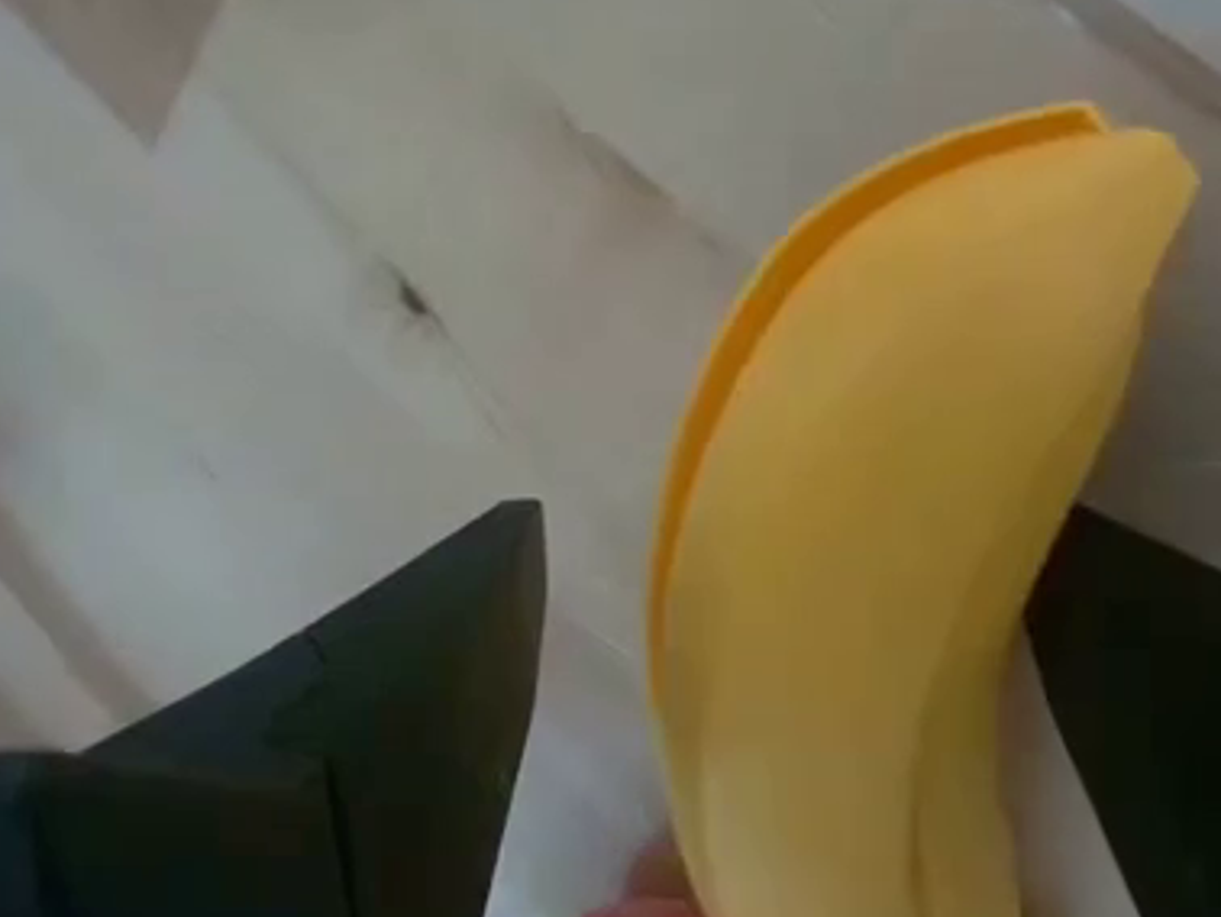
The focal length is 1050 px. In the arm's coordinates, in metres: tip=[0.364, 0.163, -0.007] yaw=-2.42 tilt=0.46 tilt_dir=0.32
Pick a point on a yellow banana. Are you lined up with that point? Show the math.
Yellow banana: at (896, 515)
Where the gripper would land: (789, 537)
Offset right in the picture ≈ 0.015 m
Offset up in the picture ≈ 0.009 m
Picture right, in the arm's axes = (cos(yaw), sin(yaw)) = (cos(-2.42), sin(-2.42)) = (-0.751, -0.661)
Picture up, in the arm's axes = (-sin(yaw), cos(yaw)) = (0.661, -0.751)
Move = offset right · picture right + offset up · picture up = 0.015 · (-0.751, -0.661) + 0.009 · (0.661, -0.751) = (-0.005, -0.017) m
New position = tip + move = (0.364, 0.163) + (-0.005, -0.017) = (0.359, 0.146) m
Length of the move = √((-0.005)² + (-0.017)²) = 0.018 m
Lined up (within 0.02 m)? 0.018 < 0.02, so yes
